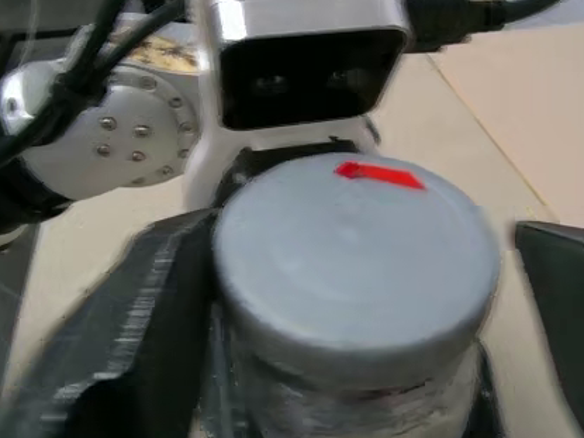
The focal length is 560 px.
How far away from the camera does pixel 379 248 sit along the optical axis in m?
0.09

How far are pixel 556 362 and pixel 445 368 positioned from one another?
2.1 centimetres

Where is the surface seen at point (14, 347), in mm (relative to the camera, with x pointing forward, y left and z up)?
(349, 166, -77)

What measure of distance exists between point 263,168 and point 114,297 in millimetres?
83

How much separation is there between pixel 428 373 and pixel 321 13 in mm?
71

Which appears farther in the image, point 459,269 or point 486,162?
point 486,162

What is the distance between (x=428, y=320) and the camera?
3.02 inches

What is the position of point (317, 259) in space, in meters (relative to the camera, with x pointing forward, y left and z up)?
(0.086, -0.004, -0.006)

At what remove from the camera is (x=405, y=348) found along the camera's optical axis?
0.07 metres

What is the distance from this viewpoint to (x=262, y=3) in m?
0.11

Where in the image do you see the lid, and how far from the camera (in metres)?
(355, 257), 0.086 metres

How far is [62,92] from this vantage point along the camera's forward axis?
14.7cm

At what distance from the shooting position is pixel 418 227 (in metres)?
0.09

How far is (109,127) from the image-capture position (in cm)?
20.5

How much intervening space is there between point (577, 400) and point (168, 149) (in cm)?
17.2

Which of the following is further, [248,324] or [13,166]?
[13,166]

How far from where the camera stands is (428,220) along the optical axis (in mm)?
92
